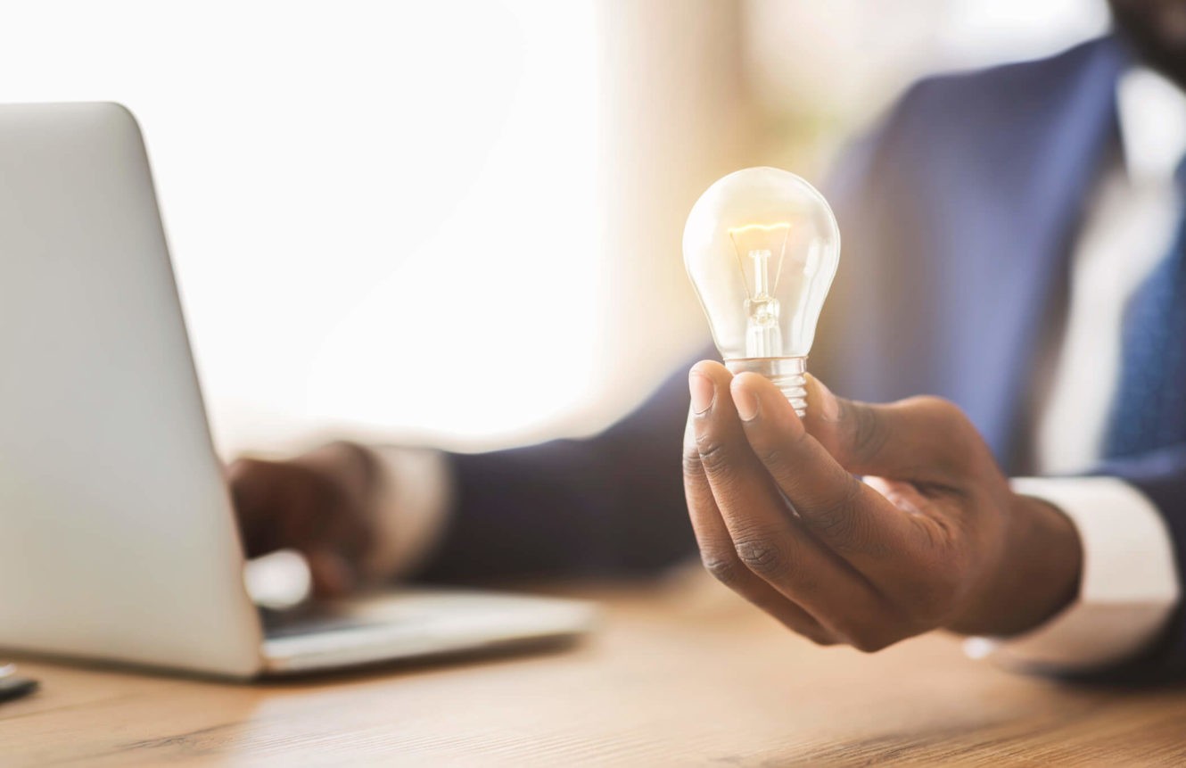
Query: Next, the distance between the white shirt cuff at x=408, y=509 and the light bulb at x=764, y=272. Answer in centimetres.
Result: 52.3 centimetres
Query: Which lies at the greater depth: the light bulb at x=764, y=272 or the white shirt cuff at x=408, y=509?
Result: the white shirt cuff
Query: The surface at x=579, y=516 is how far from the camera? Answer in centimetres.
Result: 120.7 centimetres
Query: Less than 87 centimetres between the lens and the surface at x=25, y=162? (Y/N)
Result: Y
